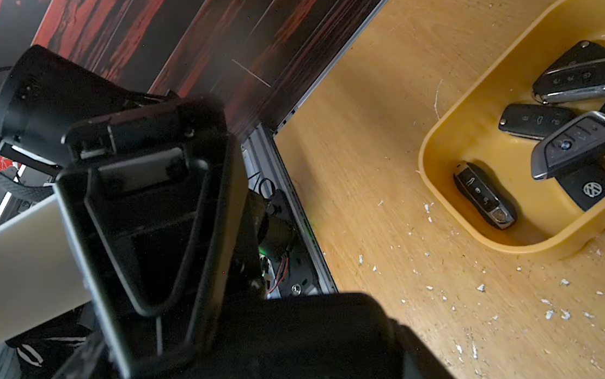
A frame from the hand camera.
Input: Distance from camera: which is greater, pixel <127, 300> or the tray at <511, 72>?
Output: the tray at <511, 72>
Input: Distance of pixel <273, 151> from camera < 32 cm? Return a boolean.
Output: false
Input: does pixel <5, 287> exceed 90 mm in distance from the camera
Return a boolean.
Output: true
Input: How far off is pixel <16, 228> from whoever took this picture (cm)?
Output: around 11.7 cm
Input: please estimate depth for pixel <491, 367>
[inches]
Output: around 15.9 in
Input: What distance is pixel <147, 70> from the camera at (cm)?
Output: around 68.5 cm
